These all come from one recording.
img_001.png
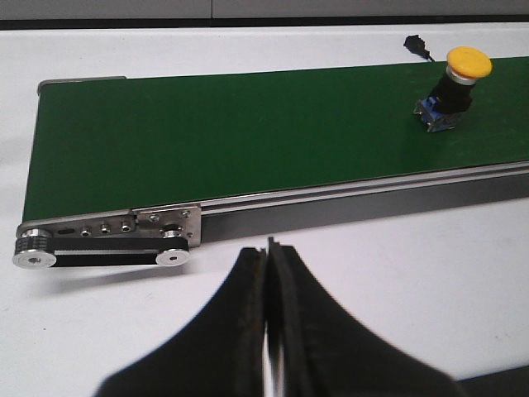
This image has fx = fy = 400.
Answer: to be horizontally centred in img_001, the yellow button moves left.
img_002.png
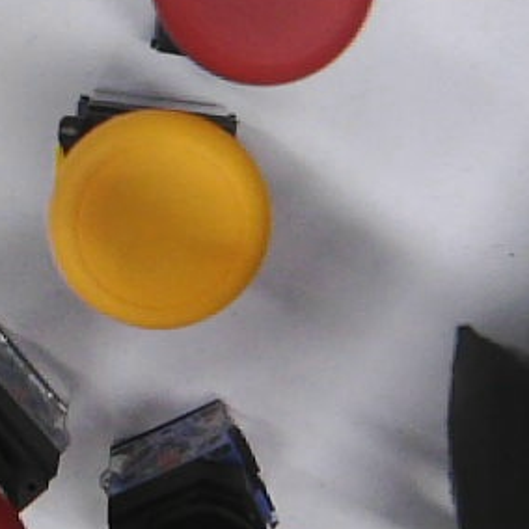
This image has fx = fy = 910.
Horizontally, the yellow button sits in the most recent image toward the left.
